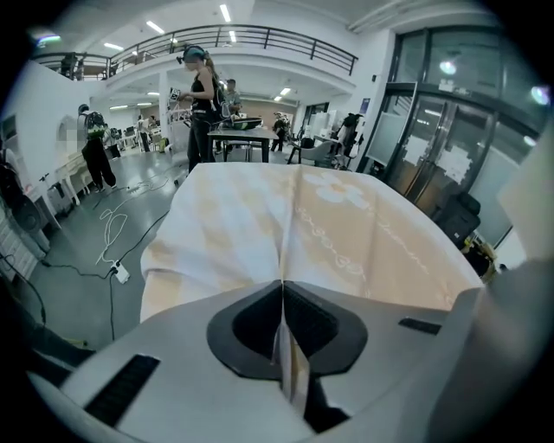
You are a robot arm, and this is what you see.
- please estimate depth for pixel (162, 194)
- The distance between the lens and pixel (162, 194) is 4.3ft.
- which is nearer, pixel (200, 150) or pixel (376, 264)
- For pixel (200, 150) versus pixel (376, 264), closer to the camera is pixel (376, 264).
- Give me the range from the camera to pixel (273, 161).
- Pixel (273, 161) appears at a camera distance of 9.6ft.
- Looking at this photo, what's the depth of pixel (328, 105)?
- In this image, the depth of pixel (328, 105) is roughly 12.1ft.
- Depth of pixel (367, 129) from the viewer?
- The estimated depth of pixel (367, 129) from the camera is 8.1ft.
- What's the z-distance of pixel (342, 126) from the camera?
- Relative to the camera, pixel (342, 126) sits at a depth of 8.9ft.
